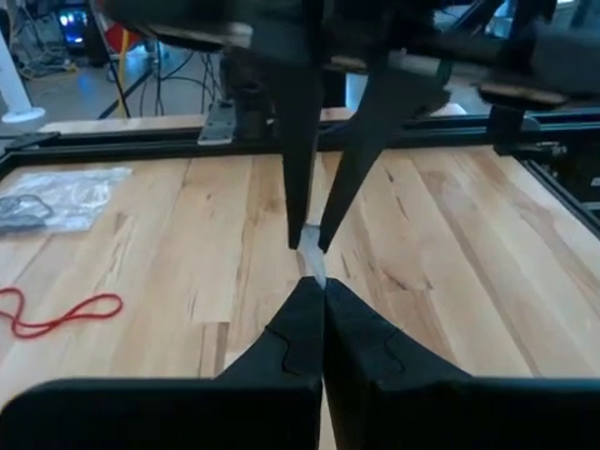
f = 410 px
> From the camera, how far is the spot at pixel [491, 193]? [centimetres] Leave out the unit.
49.7
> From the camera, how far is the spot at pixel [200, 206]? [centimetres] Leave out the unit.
48.9
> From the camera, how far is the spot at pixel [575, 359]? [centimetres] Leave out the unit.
30.1
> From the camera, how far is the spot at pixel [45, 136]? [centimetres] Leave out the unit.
64.8
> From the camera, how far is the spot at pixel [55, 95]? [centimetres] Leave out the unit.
347.3
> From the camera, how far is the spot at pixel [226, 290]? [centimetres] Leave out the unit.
36.8
